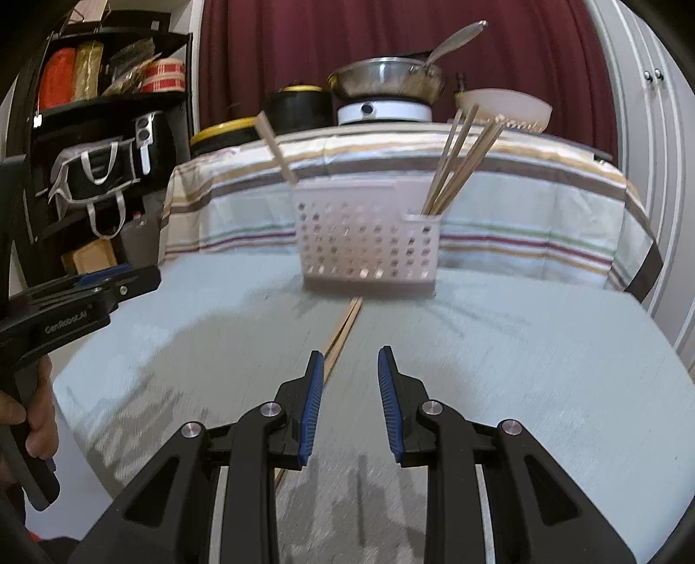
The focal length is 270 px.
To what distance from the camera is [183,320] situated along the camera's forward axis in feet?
1.04

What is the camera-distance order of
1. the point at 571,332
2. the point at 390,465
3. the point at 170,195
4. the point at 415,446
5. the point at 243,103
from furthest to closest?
the point at 243,103 → the point at 170,195 → the point at 571,332 → the point at 390,465 → the point at 415,446

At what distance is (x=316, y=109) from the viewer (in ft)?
2.08

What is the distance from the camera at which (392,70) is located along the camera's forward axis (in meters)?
0.44

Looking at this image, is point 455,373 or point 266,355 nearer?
point 455,373

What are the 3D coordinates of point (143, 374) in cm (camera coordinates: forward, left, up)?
(22.6, 23.5, -9.3)

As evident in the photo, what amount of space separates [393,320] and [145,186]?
102.3 centimetres

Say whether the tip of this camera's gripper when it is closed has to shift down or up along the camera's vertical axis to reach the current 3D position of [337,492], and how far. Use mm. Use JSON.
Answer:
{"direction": "down", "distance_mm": 92}

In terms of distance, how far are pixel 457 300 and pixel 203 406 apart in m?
0.31

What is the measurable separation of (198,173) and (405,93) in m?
0.62

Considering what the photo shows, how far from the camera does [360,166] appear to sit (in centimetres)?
46.8

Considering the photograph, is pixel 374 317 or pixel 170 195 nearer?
pixel 374 317

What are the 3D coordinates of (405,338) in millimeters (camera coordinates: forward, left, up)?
(268, -57, -47)

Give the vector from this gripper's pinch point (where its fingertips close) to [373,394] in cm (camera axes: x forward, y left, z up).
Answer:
(7.9, -1.8, -4.7)

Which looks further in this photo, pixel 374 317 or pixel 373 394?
pixel 374 317

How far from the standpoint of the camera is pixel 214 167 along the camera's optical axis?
1.946ft

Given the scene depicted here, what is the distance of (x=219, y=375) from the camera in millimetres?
232

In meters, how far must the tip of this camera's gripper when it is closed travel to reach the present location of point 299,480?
0.10

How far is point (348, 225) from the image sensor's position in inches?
12.19

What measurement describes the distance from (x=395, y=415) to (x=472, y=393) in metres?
0.15

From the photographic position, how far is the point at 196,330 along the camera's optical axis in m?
0.30

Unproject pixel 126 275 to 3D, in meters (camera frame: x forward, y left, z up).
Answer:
(0.129, 0.147, 0.011)

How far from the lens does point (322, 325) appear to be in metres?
0.30

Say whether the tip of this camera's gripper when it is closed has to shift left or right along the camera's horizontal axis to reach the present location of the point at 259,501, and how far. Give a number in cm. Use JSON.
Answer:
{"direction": "left", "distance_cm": 2.1}

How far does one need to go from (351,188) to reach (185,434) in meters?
0.28

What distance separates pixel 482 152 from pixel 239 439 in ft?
0.95

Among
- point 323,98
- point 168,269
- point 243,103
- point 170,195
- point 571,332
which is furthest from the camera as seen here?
point 243,103
